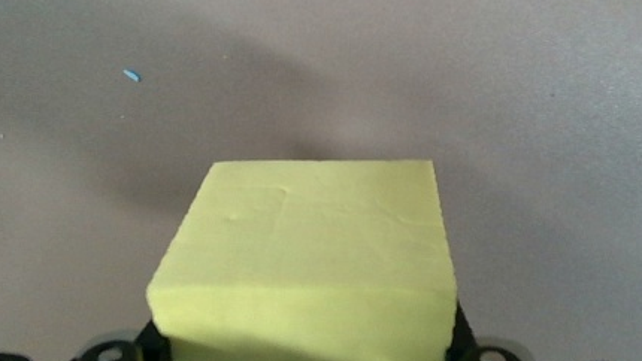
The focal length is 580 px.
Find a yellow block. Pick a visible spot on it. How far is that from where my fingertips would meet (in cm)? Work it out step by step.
Where the fingertips would meet: at (317, 320), depth ≈ 16.4 cm
Yellow block: at (300, 293), depth ≈ 11.3 cm
Ahead = object depth − fingertip depth = 11.3 − 16.4 = -5.1 cm
Right of the fingertips ≈ 0.0 cm
Down from the fingertips ≈ -2.5 cm
Distance = √(ahead² + right² + down²) = √((-5.1)² + 0.0² + (-2.5)²) = 5.7 cm
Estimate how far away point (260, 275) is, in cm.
11.7
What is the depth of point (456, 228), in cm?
24.7
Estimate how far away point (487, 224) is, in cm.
24.7
